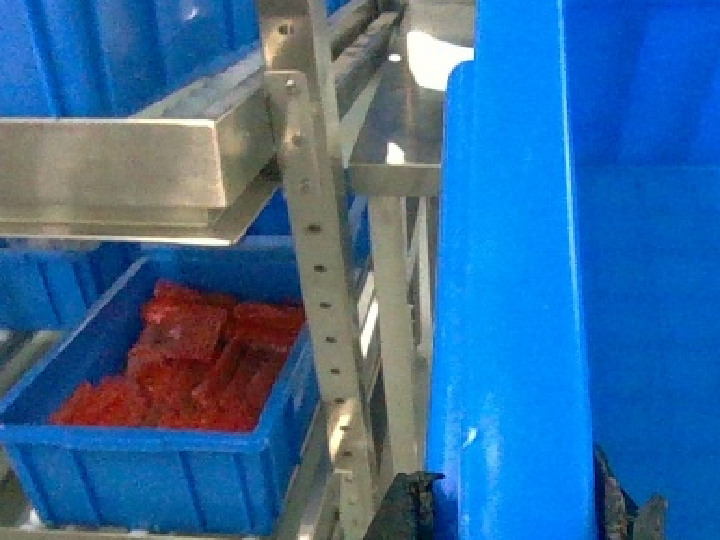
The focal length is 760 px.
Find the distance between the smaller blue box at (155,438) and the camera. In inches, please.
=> 34.4 in
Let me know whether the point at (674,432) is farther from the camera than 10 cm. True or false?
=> True
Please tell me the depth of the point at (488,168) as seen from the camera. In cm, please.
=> 11.0 cm
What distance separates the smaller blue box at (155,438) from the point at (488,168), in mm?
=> 831 mm
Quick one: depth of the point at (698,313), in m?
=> 0.263 m
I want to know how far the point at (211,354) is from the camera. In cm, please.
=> 112.6 cm
